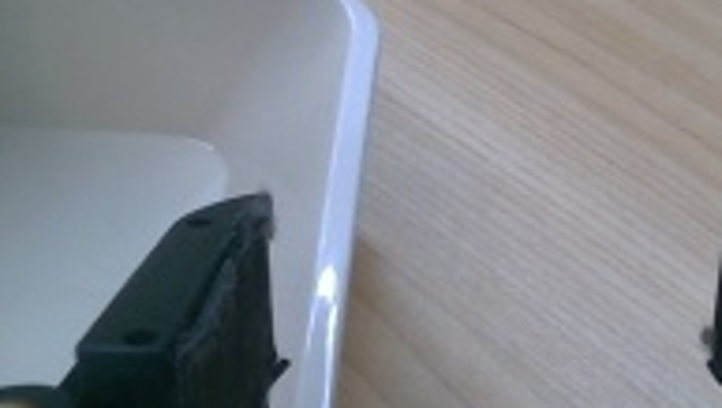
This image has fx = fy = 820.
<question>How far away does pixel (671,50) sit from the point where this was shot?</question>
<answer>9.4 inches</answer>
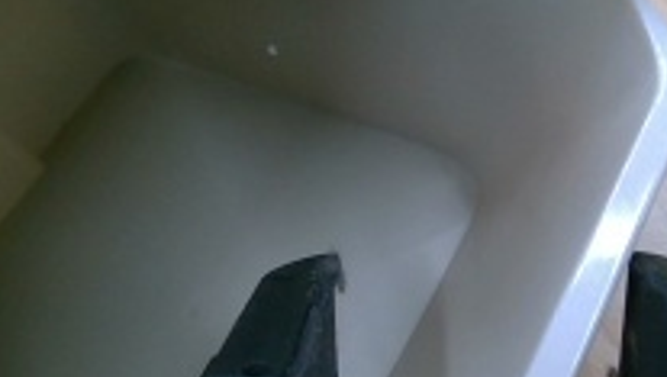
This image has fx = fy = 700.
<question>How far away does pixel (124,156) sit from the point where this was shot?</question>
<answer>8.0 inches</answer>
